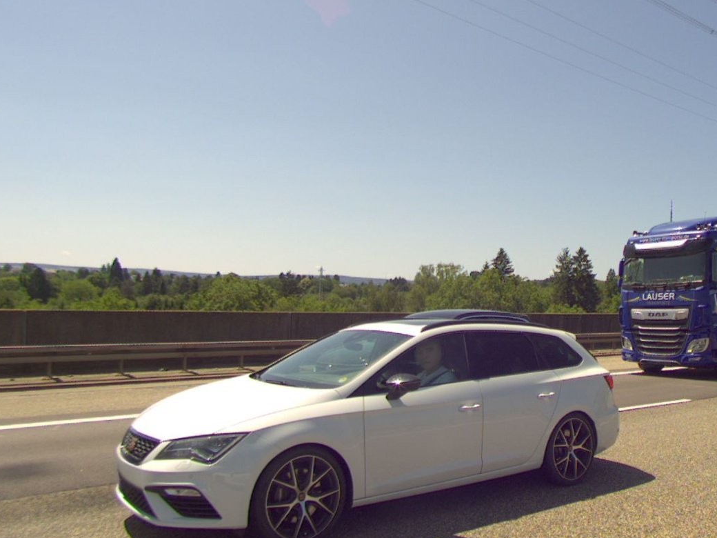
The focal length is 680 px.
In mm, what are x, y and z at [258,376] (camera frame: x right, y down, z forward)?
(-816, 870, 5837)

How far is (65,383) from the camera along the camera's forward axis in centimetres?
1377

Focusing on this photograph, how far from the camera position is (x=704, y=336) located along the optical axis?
1466 centimetres

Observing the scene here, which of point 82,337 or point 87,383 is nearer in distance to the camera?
point 87,383

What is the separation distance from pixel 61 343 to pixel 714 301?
14.4m

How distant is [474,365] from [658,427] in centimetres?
455

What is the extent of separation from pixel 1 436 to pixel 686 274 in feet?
44.8

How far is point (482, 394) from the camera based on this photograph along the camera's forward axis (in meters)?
5.25

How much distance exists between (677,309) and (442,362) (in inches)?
459

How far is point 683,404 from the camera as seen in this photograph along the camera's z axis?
1053cm

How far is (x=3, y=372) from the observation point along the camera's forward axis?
48.3 feet

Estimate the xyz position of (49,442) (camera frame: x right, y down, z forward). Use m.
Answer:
(-3.45, 1.91, 8.16)

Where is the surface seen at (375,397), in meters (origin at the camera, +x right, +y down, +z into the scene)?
(0.13, 0.86, 4.76)

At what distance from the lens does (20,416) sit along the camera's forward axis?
10.1 m

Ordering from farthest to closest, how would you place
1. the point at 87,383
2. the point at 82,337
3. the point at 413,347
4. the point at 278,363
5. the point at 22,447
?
1. the point at 82,337
2. the point at 87,383
3. the point at 22,447
4. the point at 278,363
5. the point at 413,347

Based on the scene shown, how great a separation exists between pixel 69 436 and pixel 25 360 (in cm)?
617

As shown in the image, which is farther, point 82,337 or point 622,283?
point 622,283

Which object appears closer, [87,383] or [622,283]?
[87,383]

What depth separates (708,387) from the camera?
502 inches

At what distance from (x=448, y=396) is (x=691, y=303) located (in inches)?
477

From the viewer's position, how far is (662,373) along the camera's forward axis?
625 inches

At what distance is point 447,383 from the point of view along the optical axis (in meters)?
5.11

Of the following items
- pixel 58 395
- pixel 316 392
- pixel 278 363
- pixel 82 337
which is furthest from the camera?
pixel 82 337
